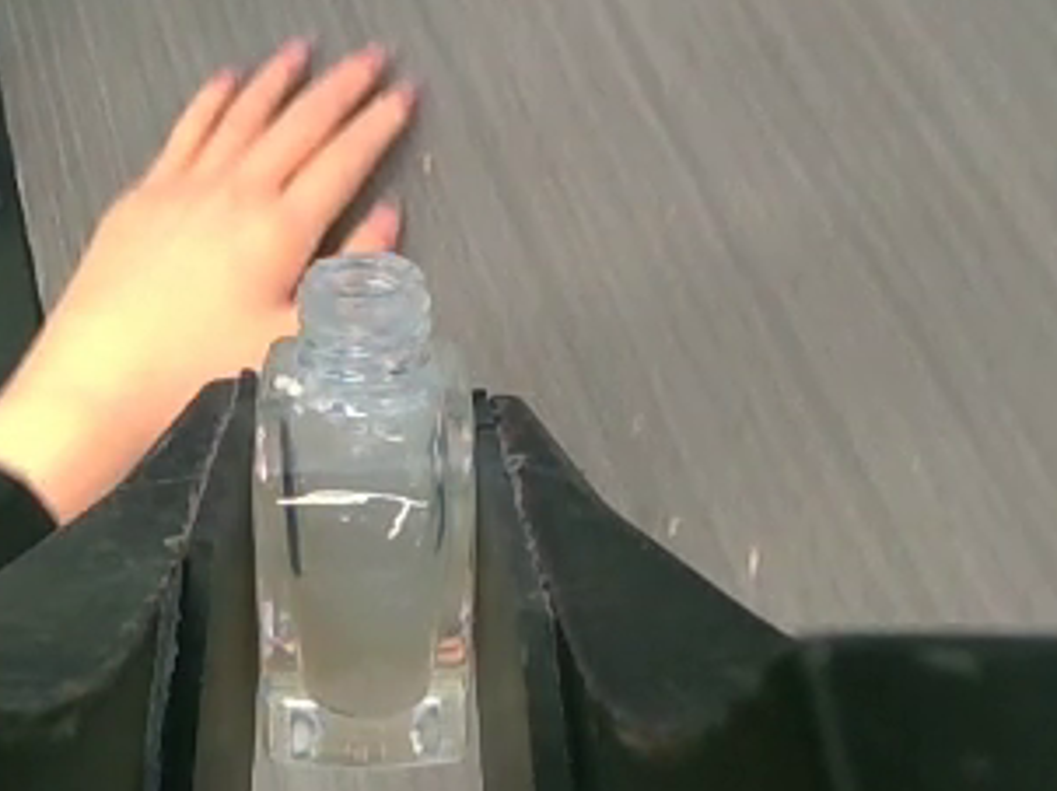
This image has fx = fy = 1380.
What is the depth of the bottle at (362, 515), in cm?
13.6
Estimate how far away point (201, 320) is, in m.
0.42
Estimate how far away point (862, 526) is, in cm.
40.9
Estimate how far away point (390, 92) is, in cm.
48.7
